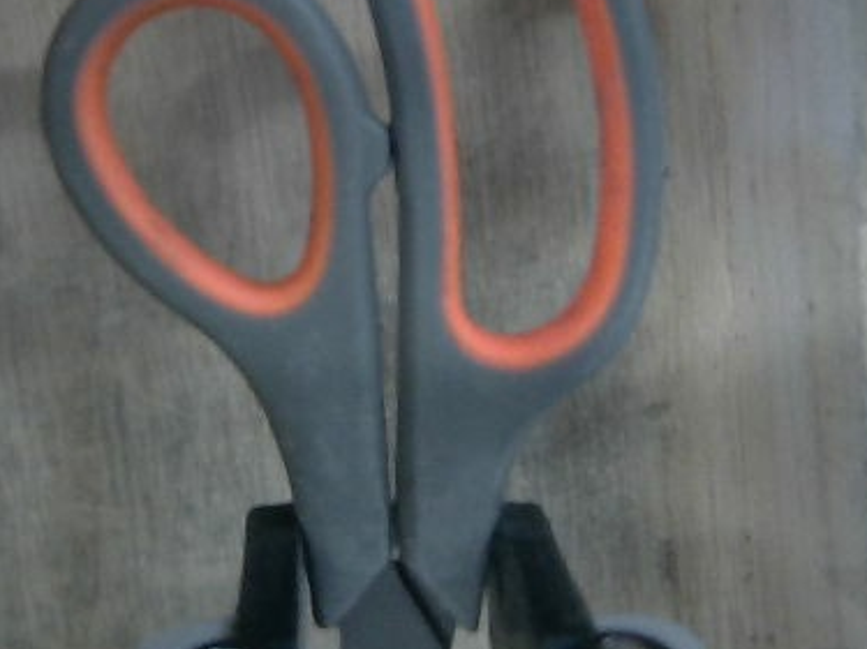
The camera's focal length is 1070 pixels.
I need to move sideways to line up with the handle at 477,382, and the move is 0.3 inches right.
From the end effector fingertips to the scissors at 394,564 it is 0.8 inches.
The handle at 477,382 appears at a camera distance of 5.3 inches.
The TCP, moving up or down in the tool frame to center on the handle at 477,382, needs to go 1.4 inches up.
